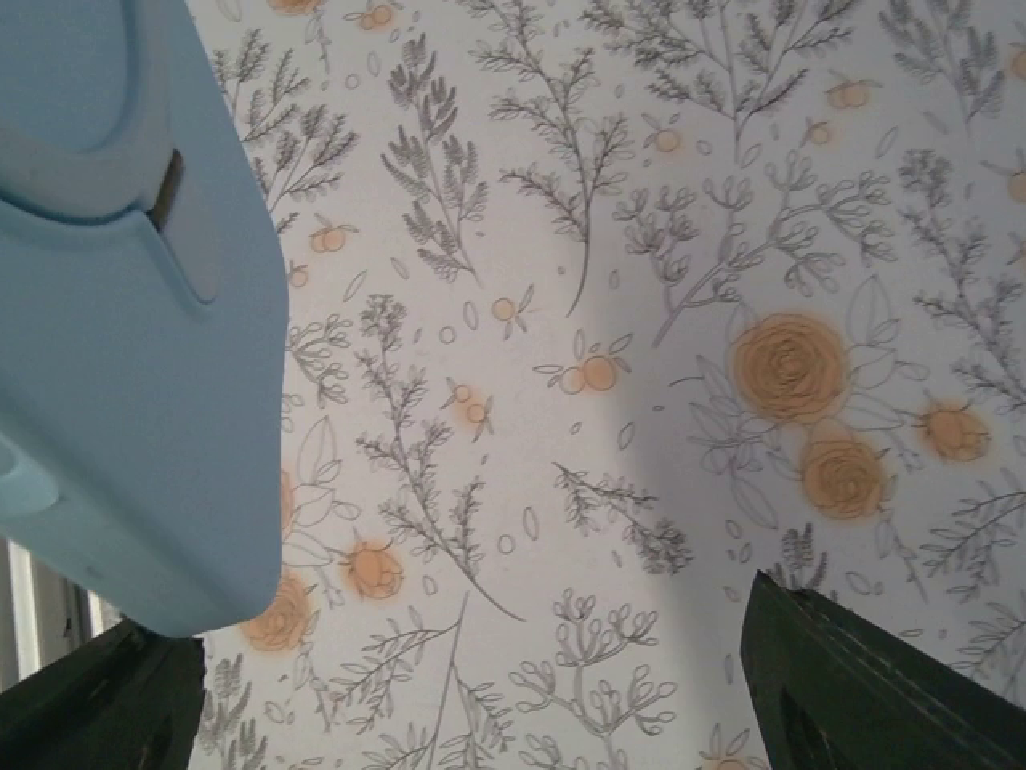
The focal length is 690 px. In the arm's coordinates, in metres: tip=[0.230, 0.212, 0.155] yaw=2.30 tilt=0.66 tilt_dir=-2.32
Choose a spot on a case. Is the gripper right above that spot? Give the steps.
Case: at (13, 307)
Going straight down, the gripper lands at: (522, 580)
Gap right in the image ≈ -0.034 m
Gap up in the image ≈ 0.031 m
Image right, in the arm's axes = (cos(yaw), sin(yaw)) = (cos(2.30), sin(2.30)) = (-0.666, 0.746)
Image up, in the arm's axes = (-sin(yaw), cos(yaw)) = (-0.746, -0.666)
Move = gap right * image right + gap up * image up = -0.034 * (-0.666, 0.746) + 0.031 * (-0.746, -0.666) = (0.000, -0.046) m
Target = tip + move = (0.230, 0.212) + (0.000, -0.046) = (0.230, 0.166) m
Distance to move = sqrt(0.000^2 + (-0.046)^2) = 0.046 m
Lined up (within 0.02 m)? 0.046 >= 0.02, so no
